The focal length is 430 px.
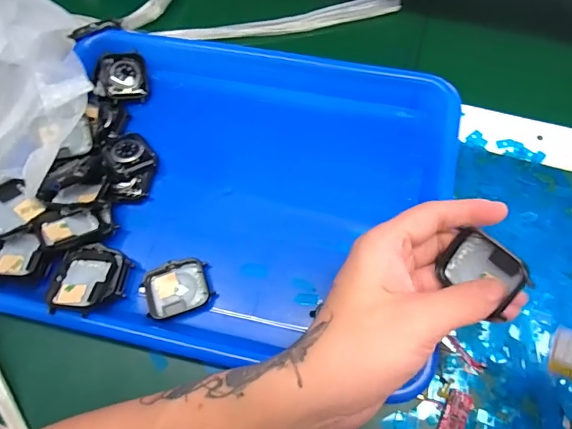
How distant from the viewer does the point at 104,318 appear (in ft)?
0.983

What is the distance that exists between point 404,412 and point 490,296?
109 millimetres

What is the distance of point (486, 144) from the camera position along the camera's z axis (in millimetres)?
347

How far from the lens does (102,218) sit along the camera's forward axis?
12.86 inches

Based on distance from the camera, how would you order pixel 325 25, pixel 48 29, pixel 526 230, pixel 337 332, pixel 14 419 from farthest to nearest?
pixel 325 25
pixel 48 29
pixel 526 230
pixel 14 419
pixel 337 332

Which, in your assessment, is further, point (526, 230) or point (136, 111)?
point (136, 111)

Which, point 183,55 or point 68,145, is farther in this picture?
point 183,55

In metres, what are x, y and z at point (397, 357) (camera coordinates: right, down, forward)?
(0.051, 0.065, 0.194)

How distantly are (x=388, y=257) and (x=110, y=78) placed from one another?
0.285m

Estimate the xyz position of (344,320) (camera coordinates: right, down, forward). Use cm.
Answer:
(2.8, 5.1, 20.5)

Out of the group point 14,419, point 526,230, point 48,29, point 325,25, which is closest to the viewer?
point 14,419

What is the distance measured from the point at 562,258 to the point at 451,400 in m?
0.135

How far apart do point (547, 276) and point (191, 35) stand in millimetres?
361

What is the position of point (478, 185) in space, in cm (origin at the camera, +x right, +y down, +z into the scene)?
(15.2, -2.3, 33.5)

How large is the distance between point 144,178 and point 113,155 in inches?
1.14

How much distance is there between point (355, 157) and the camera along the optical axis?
365 mm

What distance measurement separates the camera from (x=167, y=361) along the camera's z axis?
0.305 m

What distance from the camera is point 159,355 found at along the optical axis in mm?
305

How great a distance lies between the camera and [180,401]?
0.721 feet

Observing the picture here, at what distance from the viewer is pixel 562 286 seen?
30.4 cm

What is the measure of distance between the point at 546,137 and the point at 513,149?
3.1 centimetres

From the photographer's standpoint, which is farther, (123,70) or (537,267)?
(123,70)

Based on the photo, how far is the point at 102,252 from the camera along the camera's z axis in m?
0.314
